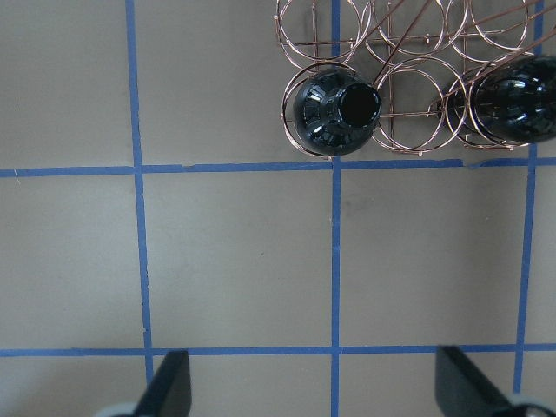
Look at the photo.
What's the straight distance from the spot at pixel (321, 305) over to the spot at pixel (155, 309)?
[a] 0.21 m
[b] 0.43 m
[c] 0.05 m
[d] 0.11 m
[a]
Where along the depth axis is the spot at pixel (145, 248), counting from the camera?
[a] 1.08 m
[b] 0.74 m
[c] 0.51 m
[c]
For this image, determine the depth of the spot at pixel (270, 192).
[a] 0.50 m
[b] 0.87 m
[a]
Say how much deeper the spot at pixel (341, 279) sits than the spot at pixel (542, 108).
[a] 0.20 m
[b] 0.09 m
[a]
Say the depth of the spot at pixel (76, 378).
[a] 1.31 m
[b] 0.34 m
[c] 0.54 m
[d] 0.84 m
[c]
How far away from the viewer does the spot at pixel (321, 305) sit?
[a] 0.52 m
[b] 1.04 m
[a]
